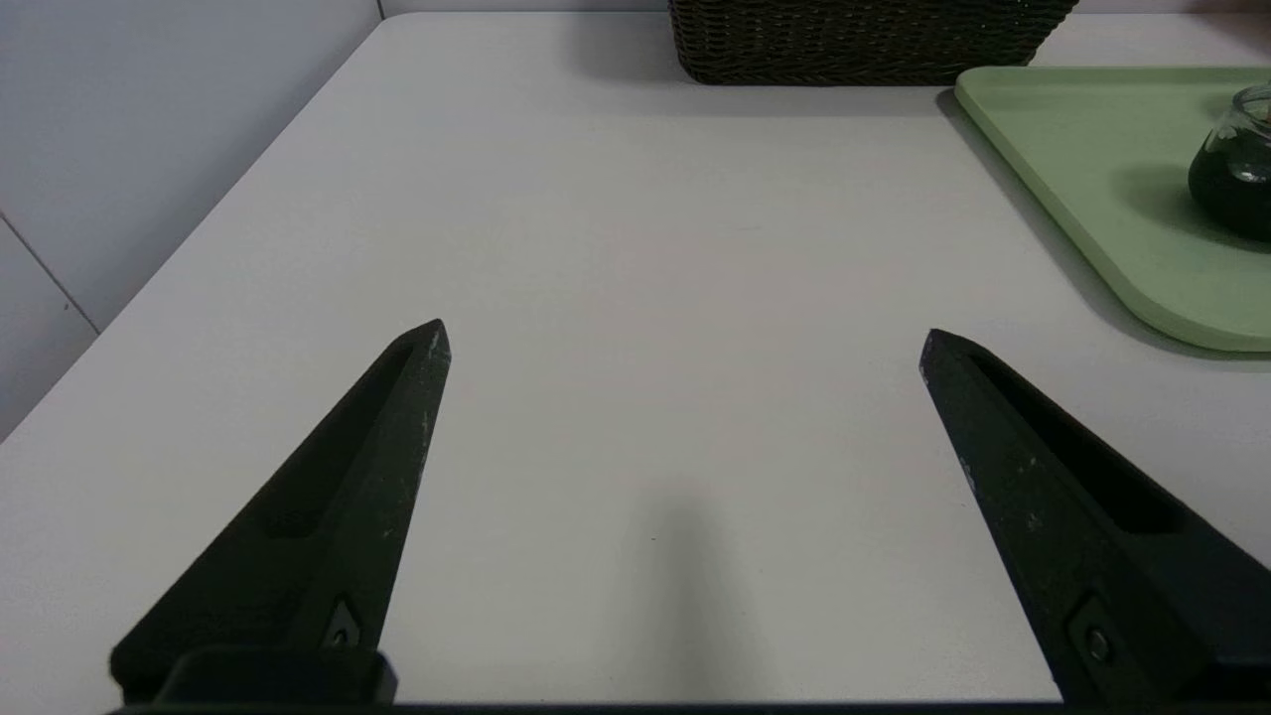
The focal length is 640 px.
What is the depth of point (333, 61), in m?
0.48
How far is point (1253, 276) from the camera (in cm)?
28.1
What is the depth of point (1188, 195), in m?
0.33
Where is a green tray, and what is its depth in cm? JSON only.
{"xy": [1096, 130], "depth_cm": 38.3}
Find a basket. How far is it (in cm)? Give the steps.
Pixel: (748, 41)
Edges: (675, 42), (1041, 42)
Apparent size = 1041 - 675 = 366 px
True size ≈ 23.6 cm
Depth = focal length * true size / apparent size = 640 * 23.6 / 366 = 41.3 cm
